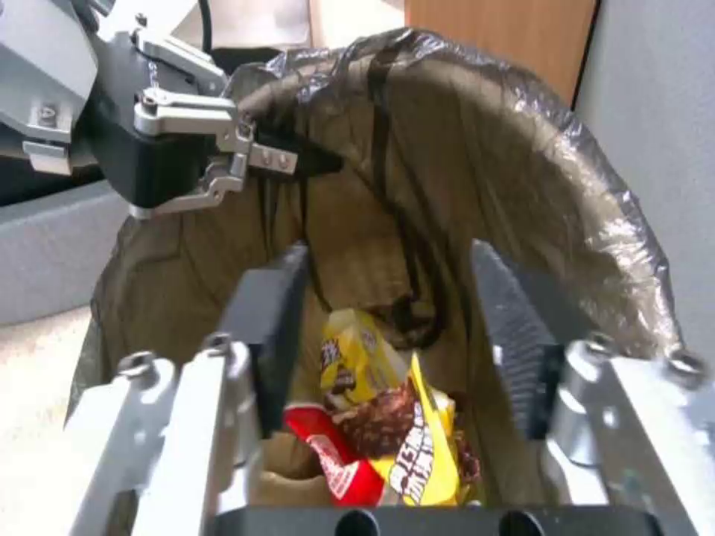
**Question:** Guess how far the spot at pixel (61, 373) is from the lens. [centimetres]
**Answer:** 64.5 centimetres

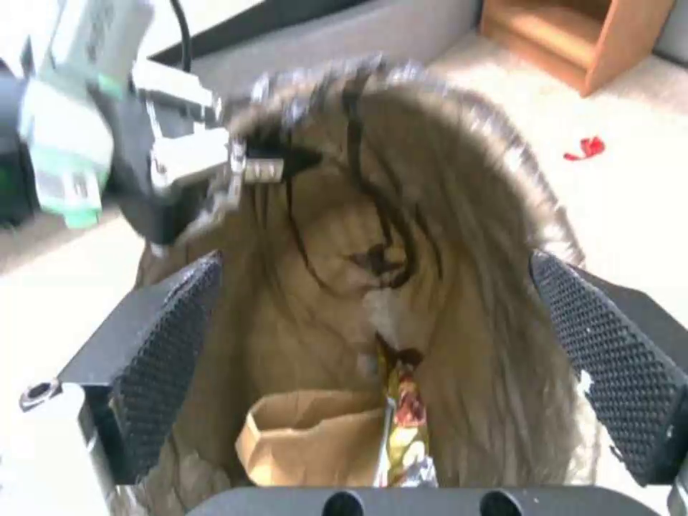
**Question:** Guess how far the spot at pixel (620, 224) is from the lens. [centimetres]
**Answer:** 68.1 centimetres

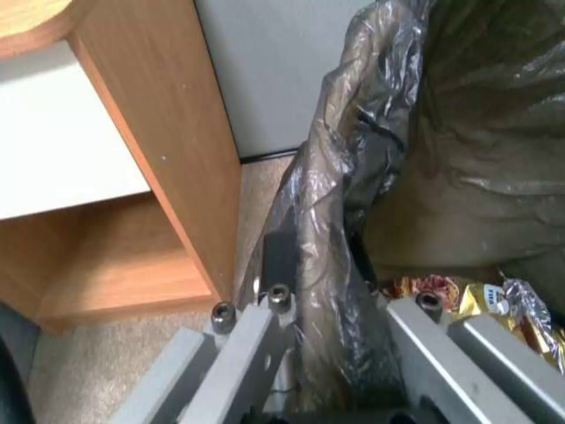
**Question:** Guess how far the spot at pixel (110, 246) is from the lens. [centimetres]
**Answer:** 63.7 centimetres

